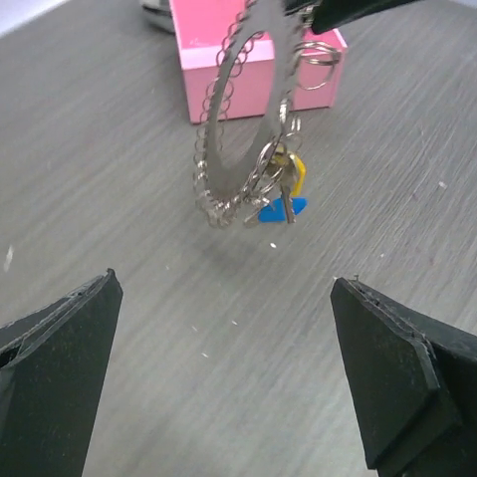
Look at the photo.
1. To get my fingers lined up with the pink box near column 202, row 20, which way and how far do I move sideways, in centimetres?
3.7 centimetres to the left
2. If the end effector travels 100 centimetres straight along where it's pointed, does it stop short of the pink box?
Nope
